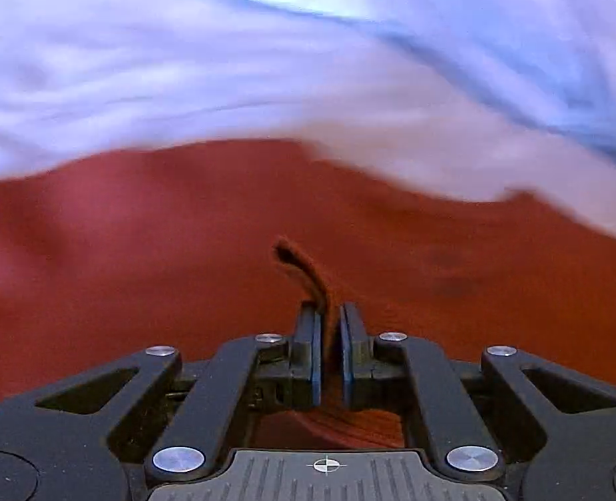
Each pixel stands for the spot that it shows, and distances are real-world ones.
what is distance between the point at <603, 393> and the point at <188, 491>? Looks like 7.0 cm.
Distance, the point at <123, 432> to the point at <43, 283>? Approximately 17.6 cm.
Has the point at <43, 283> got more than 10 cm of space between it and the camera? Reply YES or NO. YES
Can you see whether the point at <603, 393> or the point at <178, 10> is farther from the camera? The point at <178, 10> sits farther back.
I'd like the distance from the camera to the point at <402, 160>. It's 36.1 cm away.
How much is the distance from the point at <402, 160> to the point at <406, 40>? Straight line: 18.7 cm.
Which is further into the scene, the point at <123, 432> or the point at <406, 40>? The point at <406, 40> is deeper.
